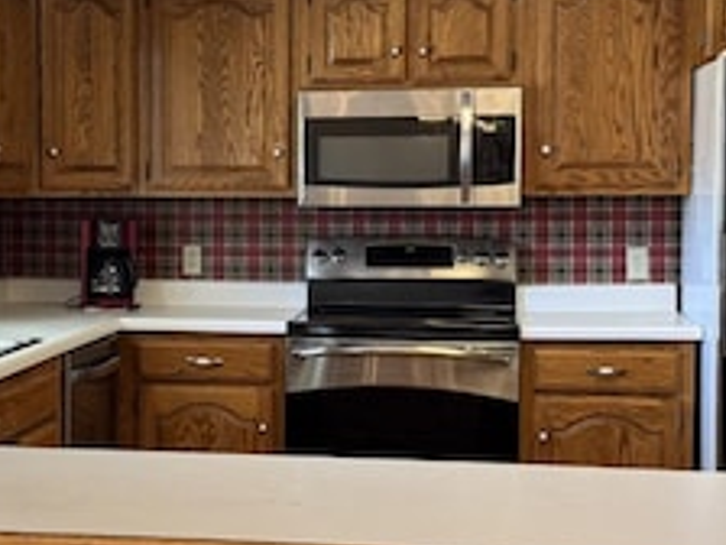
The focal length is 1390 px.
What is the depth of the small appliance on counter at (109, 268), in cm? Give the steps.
Endpoints: (112, 217), (107, 309)
Real span ≈ 31.9 cm
Span in the image = √((112 − 107)² + (309 − 217)²) = 92 px
Depth = focal length × real span ÷ span in the image = 1390 × 31.9 ÷ 92 = 482.0 cm
